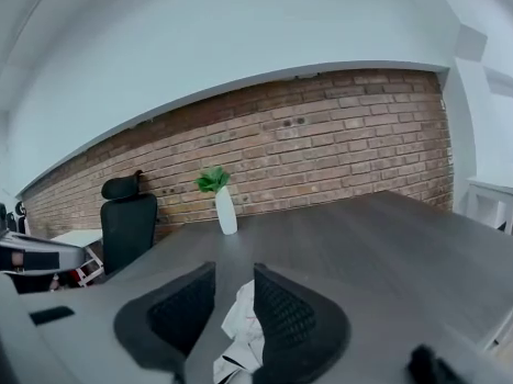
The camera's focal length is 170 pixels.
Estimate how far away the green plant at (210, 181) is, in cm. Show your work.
Real size ≈ 12.3 cm
Endpoints: (201, 191), (222, 170)
Size in the image = √((222 − 201)² + (191 − 170)²) = 30 px
Distance = focal length × real size ÷ size in the image = 170 × 12.3 ÷ 30 = 69.7 cm
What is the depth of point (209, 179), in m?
0.669
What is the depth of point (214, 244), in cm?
63.2
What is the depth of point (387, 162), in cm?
71.7
